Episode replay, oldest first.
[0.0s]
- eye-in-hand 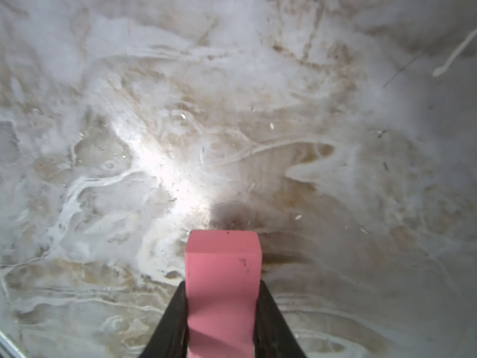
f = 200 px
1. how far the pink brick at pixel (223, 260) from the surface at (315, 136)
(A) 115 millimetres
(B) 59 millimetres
B
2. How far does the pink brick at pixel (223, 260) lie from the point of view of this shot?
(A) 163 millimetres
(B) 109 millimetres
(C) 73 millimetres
C
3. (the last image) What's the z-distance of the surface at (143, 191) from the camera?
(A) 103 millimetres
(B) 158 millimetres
A
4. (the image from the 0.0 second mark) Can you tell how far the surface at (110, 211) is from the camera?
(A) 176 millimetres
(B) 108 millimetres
B
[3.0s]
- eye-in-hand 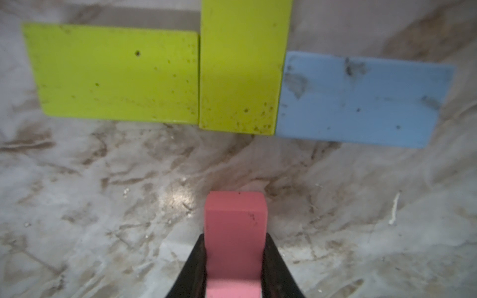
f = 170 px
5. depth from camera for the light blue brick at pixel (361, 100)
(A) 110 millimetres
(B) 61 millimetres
B
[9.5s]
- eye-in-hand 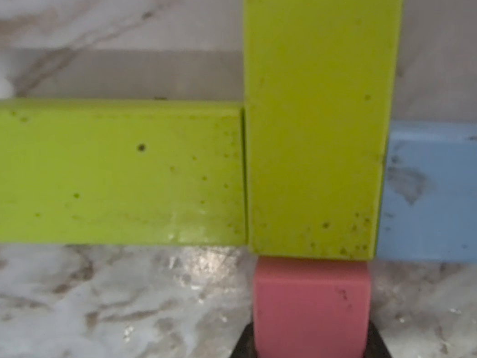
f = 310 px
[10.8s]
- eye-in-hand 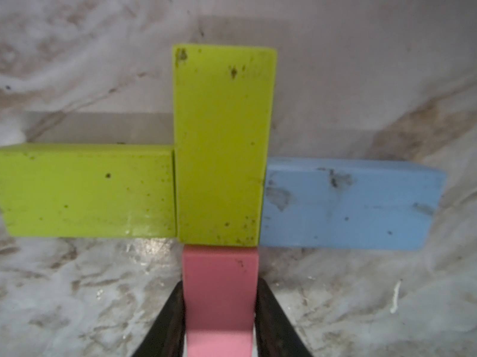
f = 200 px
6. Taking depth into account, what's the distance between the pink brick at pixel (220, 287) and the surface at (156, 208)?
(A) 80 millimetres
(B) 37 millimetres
B
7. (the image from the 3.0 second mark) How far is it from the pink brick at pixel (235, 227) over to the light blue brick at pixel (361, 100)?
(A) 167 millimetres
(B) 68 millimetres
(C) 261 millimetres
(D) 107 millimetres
B
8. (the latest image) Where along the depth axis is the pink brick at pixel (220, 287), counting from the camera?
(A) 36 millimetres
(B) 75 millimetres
B
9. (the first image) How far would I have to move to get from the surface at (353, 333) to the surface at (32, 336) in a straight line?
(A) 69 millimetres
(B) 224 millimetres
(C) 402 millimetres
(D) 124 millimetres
B
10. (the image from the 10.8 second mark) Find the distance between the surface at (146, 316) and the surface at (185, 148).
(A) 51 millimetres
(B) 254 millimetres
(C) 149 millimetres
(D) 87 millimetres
D
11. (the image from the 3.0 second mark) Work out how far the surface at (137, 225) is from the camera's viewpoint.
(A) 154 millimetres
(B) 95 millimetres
B
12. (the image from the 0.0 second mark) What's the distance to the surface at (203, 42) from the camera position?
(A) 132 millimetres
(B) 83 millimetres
B
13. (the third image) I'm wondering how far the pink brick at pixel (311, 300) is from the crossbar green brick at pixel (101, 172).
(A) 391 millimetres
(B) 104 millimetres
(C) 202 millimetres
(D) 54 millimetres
D
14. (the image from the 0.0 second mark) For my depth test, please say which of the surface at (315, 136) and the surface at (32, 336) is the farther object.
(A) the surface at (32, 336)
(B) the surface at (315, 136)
A
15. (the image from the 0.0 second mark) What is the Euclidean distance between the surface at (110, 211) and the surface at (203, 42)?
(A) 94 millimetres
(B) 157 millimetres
A
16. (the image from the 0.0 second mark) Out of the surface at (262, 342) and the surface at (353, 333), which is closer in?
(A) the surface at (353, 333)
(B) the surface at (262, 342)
B
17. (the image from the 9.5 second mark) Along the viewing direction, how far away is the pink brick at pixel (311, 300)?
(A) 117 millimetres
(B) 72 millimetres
B
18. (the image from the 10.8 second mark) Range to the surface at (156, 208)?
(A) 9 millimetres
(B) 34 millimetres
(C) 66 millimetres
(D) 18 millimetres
C
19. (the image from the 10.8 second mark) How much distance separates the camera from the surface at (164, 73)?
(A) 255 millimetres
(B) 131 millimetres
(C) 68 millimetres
C
